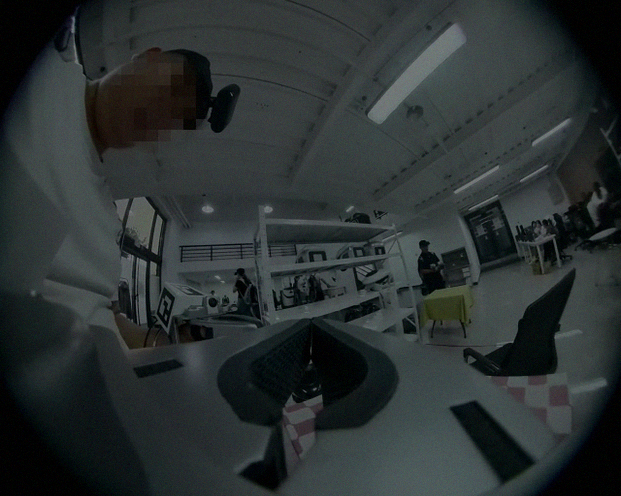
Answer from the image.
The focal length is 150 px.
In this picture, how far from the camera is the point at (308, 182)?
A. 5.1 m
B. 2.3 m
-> B
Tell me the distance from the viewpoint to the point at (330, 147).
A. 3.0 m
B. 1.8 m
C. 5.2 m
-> B
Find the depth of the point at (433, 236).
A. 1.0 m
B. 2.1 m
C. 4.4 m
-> C
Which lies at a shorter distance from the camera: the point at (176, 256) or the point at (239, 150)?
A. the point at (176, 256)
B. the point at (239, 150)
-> B
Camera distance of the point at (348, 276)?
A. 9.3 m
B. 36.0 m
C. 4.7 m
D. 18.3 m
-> C
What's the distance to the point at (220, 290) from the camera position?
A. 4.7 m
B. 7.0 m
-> B
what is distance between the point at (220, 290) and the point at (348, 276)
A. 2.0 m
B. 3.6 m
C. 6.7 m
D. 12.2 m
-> C
